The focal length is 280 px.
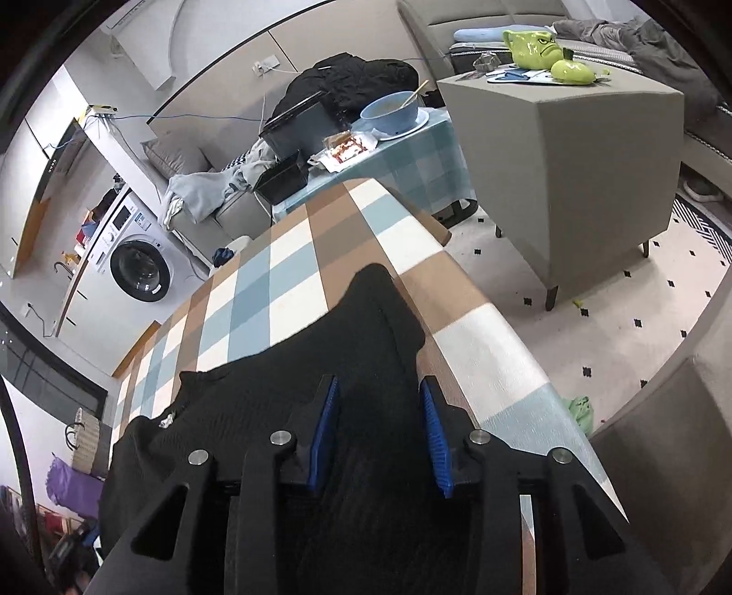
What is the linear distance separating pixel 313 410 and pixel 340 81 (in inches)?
62.02

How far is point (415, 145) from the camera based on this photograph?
68.0cm

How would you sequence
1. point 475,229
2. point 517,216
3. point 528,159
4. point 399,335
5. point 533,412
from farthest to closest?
point 475,229 → point 517,216 → point 528,159 → point 399,335 → point 533,412

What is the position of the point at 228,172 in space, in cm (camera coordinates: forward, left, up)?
(127.9, 84.7, 80.7)

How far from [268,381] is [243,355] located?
0.09m

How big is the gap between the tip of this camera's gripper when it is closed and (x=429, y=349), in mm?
61

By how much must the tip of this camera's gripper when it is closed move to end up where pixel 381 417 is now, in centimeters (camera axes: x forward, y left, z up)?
(1.4, -0.1, -1.9)

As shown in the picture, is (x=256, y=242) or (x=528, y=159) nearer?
(x=528, y=159)

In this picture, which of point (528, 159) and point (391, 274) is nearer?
point (391, 274)

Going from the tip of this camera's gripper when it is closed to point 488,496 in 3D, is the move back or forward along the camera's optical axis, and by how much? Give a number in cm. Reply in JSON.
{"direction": "back", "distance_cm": 7.5}

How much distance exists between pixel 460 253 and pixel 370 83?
1003mm

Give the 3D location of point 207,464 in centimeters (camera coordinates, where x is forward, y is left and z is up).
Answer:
(6.2, 4.9, -4.4)

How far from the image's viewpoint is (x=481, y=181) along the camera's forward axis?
60.7 cm

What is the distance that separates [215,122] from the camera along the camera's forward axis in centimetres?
148.6

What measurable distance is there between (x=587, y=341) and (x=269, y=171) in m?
1.06

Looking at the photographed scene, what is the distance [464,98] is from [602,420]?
0.70 metres

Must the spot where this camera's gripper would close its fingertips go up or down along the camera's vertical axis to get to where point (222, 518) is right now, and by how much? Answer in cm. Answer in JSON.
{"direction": "down", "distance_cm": 2.2}

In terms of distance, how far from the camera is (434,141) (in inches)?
26.75

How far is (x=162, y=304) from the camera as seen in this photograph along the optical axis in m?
1.67

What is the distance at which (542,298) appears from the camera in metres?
0.62

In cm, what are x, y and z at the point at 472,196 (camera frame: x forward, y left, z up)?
(83.8, -31.9, 39.4)

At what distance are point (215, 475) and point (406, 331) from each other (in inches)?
5.70

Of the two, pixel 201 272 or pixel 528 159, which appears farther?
pixel 201 272

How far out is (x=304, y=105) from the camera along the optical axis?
75.1 cm

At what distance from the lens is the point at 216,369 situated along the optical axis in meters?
0.25

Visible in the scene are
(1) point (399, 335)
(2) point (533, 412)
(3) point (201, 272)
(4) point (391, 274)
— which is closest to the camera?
(2) point (533, 412)

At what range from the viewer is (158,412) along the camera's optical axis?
0.29 m
